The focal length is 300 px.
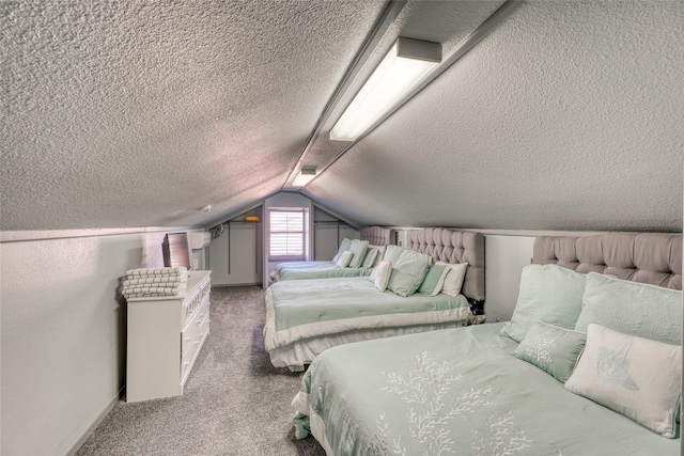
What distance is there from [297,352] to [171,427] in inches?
41.8

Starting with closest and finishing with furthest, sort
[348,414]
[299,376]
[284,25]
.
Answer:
[284,25]
[348,414]
[299,376]

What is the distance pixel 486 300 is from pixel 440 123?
2.14m

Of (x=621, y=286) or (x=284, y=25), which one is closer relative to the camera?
(x=284, y=25)

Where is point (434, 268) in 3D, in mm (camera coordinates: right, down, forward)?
(990, 435, 3266)

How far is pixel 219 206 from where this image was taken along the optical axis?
4.20m

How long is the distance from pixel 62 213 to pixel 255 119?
3.29 ft

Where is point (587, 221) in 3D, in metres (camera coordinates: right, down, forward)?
(1.60, -0.04, 1.99)

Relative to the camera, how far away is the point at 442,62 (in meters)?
1.14

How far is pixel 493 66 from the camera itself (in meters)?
1.10

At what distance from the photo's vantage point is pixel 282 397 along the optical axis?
2352 mm

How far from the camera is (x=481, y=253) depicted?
305 cm

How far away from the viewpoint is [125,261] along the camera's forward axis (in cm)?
253

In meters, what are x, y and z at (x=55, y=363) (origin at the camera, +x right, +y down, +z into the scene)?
(-1.51, 0.72, 1.61)

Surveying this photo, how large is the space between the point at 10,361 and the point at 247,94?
153cm

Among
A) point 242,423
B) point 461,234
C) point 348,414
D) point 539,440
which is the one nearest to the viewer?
point 539,440

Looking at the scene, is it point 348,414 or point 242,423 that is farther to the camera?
point 242,423

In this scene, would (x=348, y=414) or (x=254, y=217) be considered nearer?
(x=348, y=414)

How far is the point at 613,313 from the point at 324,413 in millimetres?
1518

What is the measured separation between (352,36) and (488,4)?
394 mm

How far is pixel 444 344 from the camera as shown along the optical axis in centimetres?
188

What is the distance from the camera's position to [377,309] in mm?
2883

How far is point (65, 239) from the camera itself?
173 cm
